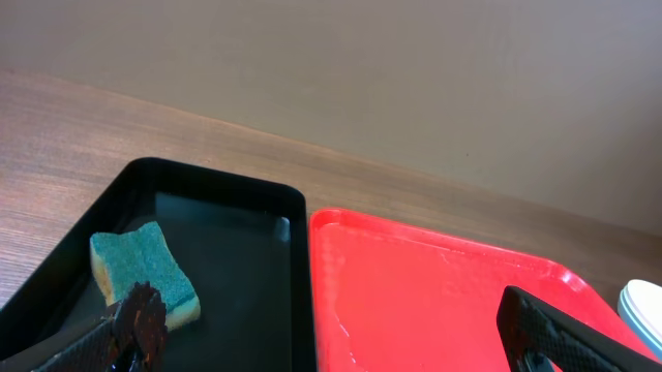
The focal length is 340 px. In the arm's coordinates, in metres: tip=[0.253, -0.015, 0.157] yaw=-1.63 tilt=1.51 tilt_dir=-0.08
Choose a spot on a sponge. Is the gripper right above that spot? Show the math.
Sponge: at (136, 262)
Spot straight below the gripper: below the picture
Error right in the picture ≈ -0.111 m
Error up in the picture ≈ 0.125 m
Picture right, in the arm's axes = (cos(yaw), sin(yaw)) = (cos(-1.63), sin(-1.63)) = (-0.059, -0.998)
Picture up, in the arm's axes = (-sin(yaw), cos(yaw)) = (0.998, -0.059)
Move = error right × picture right + error up × picture up = -0.111 × (-0.059, -0.998) + 0.125 × (0.998, -0.059) = (0.131, 0.103) m
New position = tip + move = (0.253, -0.015) + (0.131, 0.103) = (0.384, 0.088) m
Distance to move = √(0.131² + 0.103²) = 0.167 m
Lined up (within 0.02 m)? 0.167 ≥ 0.02, so no
